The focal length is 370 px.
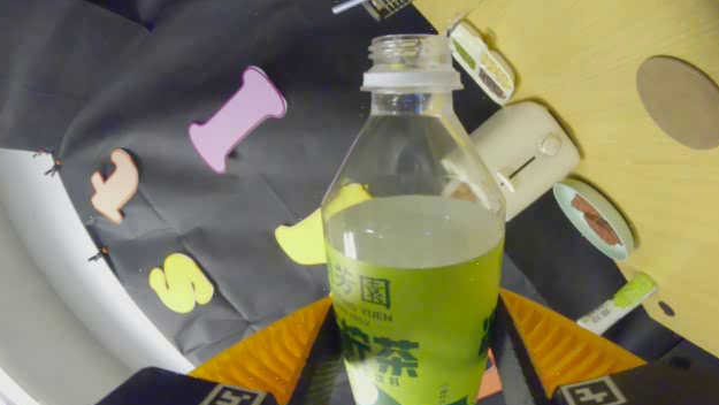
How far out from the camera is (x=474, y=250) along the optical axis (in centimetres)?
10.4

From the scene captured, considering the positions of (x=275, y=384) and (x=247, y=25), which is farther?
(x=247, y=25)

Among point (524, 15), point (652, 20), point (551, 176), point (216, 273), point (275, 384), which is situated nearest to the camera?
point (275, 384)

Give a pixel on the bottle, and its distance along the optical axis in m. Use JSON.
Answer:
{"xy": [413, 264], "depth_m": 0.101}

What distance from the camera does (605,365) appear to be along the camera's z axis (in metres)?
0.08

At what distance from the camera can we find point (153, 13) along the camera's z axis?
2.595 ft

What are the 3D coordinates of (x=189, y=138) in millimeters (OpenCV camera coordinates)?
(-454, -173, 892)

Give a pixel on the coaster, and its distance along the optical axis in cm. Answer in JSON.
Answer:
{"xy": [683, 101], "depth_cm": 24.6}

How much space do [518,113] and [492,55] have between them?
12.1cm

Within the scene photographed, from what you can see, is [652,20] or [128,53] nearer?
[652,20]

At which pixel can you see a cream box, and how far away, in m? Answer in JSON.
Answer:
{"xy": [525, 151], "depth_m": 0.491}

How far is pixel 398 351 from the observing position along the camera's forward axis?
111mm

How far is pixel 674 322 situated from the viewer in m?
0.66

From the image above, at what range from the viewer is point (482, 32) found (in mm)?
535

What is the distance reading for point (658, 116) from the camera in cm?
30.7

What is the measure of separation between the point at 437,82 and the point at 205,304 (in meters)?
1.14

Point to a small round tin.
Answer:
(594, 220)

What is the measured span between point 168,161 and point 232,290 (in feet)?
1.47

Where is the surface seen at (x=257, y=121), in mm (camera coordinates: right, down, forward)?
(-248, -212, 841)

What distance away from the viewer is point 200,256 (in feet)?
3.26

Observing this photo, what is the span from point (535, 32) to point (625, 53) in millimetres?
161
